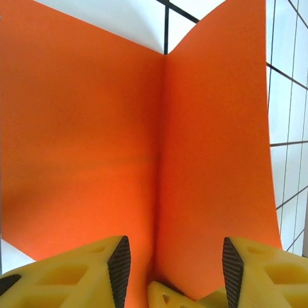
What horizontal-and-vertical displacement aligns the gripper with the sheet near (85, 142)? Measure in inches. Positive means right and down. [-1.8, -0.9]
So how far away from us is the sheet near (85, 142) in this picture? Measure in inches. 5.0
